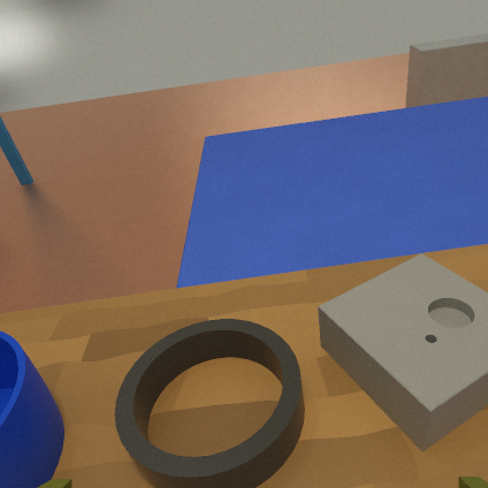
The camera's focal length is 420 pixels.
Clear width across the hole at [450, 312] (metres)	0.023 metres
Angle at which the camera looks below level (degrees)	33 deg
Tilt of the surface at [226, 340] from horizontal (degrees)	90 deg
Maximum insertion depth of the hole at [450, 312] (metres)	0.007 metres
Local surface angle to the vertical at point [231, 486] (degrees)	0 deg
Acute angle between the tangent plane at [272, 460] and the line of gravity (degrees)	0 deg
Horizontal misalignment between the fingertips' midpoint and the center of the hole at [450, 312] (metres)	0.142 metres
